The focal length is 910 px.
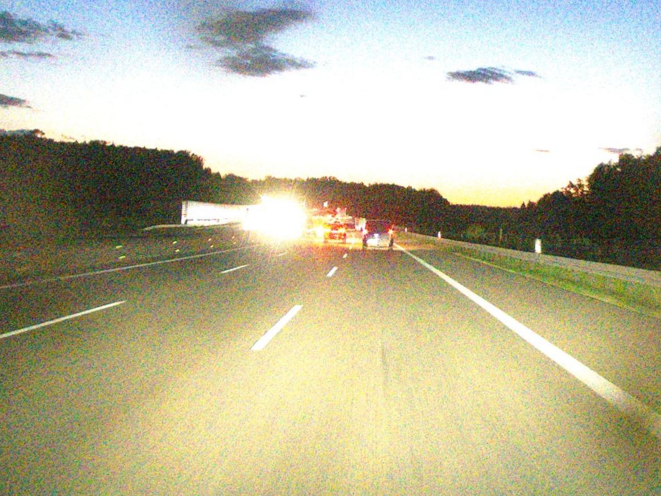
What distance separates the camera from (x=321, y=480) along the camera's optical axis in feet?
18.9

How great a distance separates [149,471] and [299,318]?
990cm

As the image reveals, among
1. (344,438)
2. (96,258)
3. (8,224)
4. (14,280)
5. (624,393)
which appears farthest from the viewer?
(8,224)

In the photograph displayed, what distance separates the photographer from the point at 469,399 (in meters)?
8.41

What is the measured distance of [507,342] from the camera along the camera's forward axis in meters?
12.7

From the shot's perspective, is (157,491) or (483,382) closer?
(157,491)

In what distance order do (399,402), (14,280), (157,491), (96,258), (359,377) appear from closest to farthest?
(157,491) < (399,402) < (359,377) < (14,280) < (96,258)

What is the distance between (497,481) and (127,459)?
2.45 m

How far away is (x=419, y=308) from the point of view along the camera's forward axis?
17.9 metres

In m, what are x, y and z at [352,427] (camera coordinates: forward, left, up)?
(7.23, -0.17, -1.35)

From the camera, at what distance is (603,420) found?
746cm

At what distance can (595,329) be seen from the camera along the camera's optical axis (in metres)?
14.5

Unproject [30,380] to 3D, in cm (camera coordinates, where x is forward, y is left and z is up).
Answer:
(920, 292, -123)

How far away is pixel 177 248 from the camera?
159 ft

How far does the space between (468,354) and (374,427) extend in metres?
4.34

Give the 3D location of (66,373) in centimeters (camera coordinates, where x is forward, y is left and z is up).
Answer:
(965, 271, -123)

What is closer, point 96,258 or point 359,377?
point 359,377

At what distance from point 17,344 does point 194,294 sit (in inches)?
355

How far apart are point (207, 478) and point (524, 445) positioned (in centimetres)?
230

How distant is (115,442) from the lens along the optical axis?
21.8 ft

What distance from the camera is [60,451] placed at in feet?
21.2

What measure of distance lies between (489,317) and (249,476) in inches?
435

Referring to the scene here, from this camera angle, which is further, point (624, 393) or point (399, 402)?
point (624, 393)
